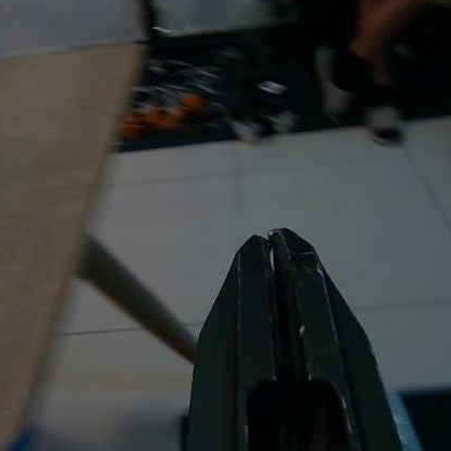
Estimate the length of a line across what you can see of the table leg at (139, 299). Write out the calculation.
Physical span ≈ 3.7 cm
Endpoints: (128, 312), (148, 290)
Span in the image = √((148 - 128)² + (312 - 290)²) = 30 px
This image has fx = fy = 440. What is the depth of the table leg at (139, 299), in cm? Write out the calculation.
Distance from the camera = focal length × physical span / span in the image = 440 × 3.7 / 30 = 54.3 cm
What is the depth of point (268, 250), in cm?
9.1
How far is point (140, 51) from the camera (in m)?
0.450
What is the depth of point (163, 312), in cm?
61.8
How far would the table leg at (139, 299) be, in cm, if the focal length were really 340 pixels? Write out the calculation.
Distance from the camera = focal length × physical span / span in the image = 340 × 3.7 / 30 = 41.9 cm
